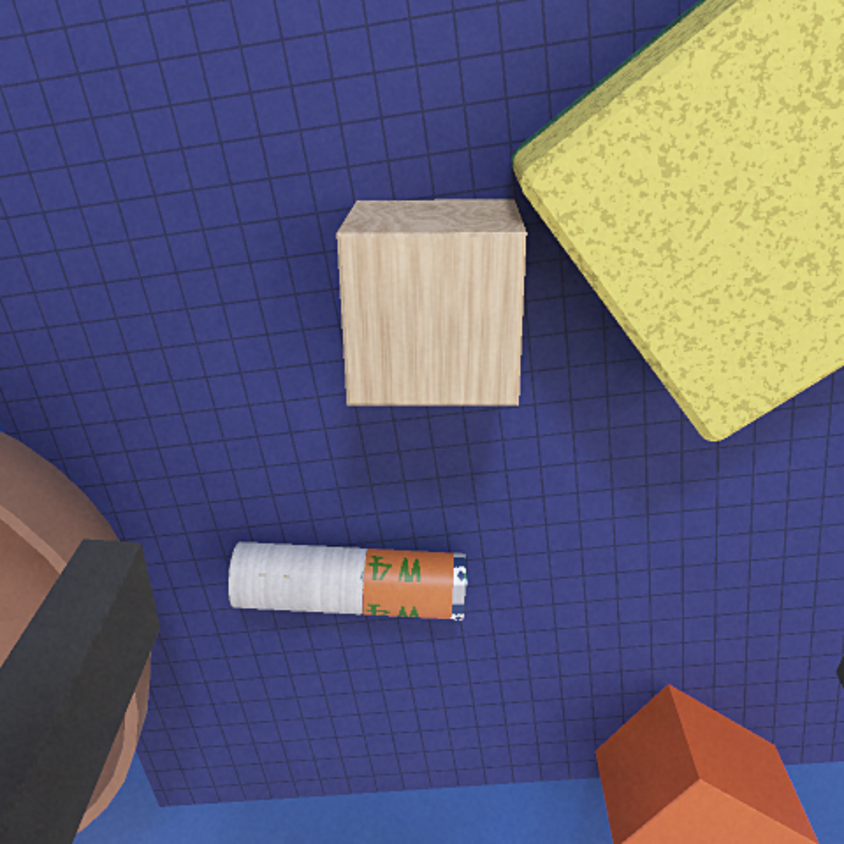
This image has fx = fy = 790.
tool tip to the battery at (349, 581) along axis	0.08 metres
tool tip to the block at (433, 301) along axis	0.07 metres
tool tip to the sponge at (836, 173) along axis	0.08 metres
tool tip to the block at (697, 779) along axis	0.06 metres
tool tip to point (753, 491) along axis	0.10 metres
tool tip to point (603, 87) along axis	0.10 metres
